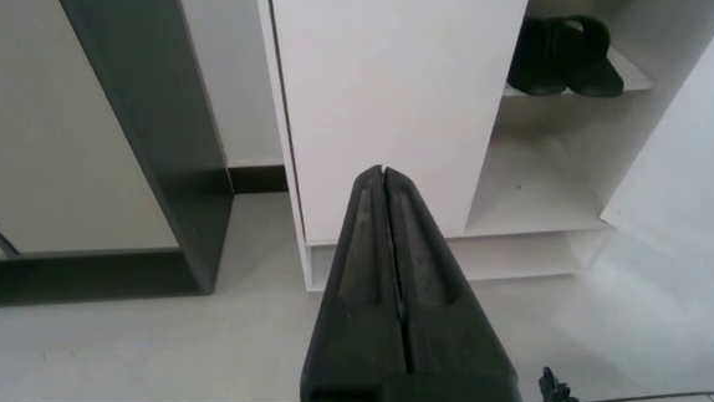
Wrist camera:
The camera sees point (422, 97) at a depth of 18 inches.
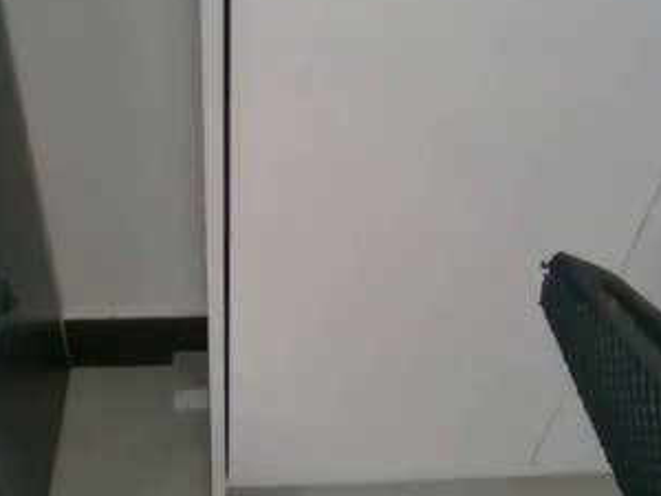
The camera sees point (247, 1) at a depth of 13 inches.
